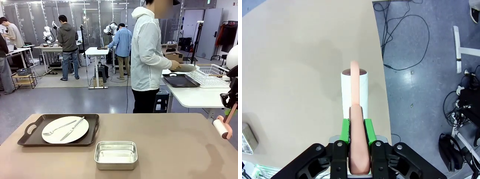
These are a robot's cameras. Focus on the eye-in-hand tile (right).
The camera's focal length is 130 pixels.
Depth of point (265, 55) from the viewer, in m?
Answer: The camera is 0.306 m from point (265, 55).
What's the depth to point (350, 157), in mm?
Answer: Close to 109 mm.
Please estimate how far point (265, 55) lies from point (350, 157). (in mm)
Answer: ~365 mm
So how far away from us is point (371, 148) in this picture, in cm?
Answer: Its depth is about 10.9 cm.
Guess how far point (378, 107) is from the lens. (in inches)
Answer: The camera is 13.9 in from point (378, 107).
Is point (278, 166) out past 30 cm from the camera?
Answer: Yes
